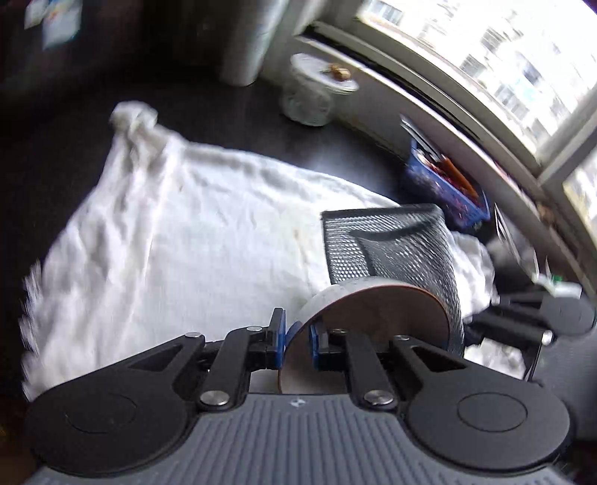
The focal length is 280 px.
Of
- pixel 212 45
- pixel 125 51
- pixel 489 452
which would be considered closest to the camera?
pixel 489 452

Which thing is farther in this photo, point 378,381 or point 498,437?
point 378,381

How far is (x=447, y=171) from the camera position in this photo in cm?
40.4

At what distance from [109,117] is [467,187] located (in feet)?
1.797

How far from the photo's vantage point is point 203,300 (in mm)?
200

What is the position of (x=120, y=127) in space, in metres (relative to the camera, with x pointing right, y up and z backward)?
(-0.198, 0.137, -0.246)

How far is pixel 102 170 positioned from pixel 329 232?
22.8 centimetres

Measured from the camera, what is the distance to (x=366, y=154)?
417 mm

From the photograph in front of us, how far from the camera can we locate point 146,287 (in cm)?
18.5

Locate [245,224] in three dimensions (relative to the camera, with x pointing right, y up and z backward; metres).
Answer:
(-0.048, 0.023, -0.254)

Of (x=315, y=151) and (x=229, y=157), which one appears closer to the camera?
(x=229, y=157)

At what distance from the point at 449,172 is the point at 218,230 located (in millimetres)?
379

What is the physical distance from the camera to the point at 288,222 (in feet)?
0.899

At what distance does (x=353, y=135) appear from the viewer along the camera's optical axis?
43.7 cm

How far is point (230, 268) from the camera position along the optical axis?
8.82 inches

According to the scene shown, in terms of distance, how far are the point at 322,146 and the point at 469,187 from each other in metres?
0.265

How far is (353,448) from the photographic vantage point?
43mm

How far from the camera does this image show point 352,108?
0.433 meters

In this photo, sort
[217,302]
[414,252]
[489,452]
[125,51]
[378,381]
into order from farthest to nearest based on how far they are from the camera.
[125,51] > [217,302] > [414,252] > [378,381] > [489,452]

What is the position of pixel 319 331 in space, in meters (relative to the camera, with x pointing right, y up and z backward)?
(0.010, -0.036, -0.116)

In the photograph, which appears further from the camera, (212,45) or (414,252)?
(212,45)

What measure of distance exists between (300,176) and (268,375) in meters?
0.217

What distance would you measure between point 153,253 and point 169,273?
0.022 metres
